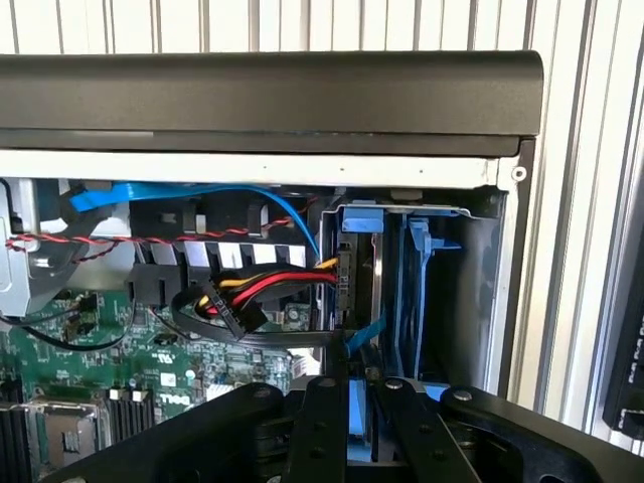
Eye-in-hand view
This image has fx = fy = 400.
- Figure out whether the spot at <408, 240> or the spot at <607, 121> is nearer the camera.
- The spot at <408, 240>
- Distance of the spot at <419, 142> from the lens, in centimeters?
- About 13.7 cm
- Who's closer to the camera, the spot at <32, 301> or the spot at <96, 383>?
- The spot at <32, 301>
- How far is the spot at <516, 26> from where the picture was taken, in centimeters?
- About 27.9 cm
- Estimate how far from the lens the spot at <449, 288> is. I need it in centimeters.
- About 21.9 cm
